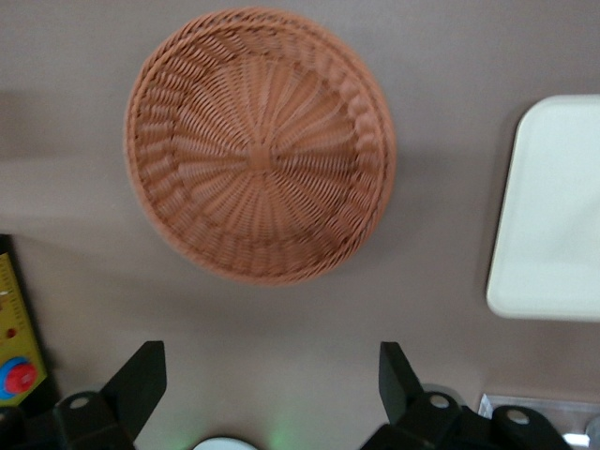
What depth would a depth sensor at the camera report for the point at (164,406)?
(1) 0.618 m
(2) 1.343 m
(3) 0.284 m
(4) 0.131 m
(1)
What depth would a depth sensor at the camera report for the point at (449,272)?
(1) 1.467 m
(2) 0.467 m
(3) 0.828 m
(2)
Judging from the image, how far is the point at (164,406) from the point at (385,426)?
(1) 0.643 m
(2) 1.645 m
(3) 1.029 m
(1)
distance the point at (322,37) and the point at (91,47)
(1) 0.184 m
(2) 0.275 m
(2)
How far is it from the point at (20,246) over to the point at (449,272)?
(1) 0.263 m
(2) 0.606 m
(3) 0.399 m
(4) 0.920 m
(2)
camera to the point at (385,426) longer than camera to the point at (20,246)?
(1) Yes
(2) No
(2)
How far is the point at (91,47) from where the picture was taken?
(1) 0.414 m
(2) 0.676 m
(3) 0.254 m
(4) 0.156 m
(1)
